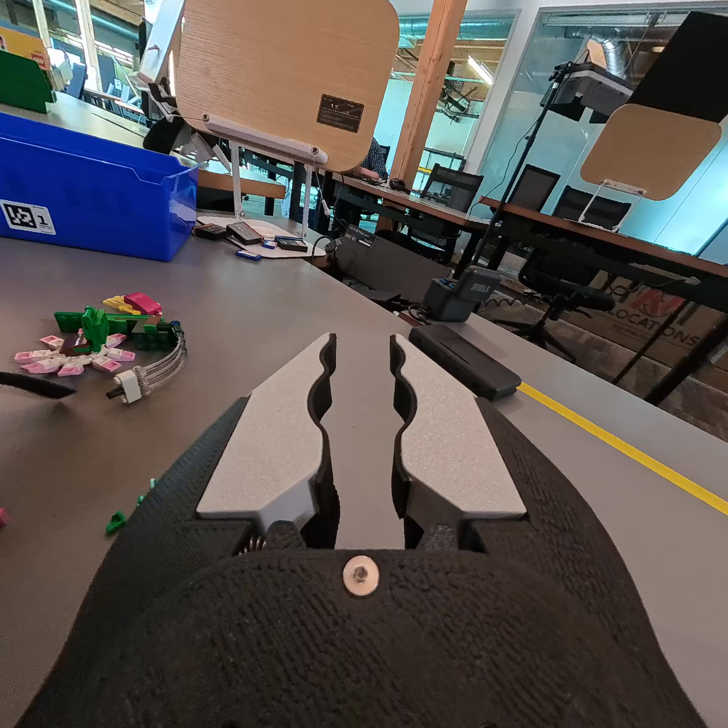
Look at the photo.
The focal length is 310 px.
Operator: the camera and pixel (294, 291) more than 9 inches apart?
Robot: Yes
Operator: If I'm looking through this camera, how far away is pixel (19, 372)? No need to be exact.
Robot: 8 inches
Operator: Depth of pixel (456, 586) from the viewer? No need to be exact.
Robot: 2 inches
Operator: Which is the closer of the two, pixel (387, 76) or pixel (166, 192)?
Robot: Pixel (166, 192)
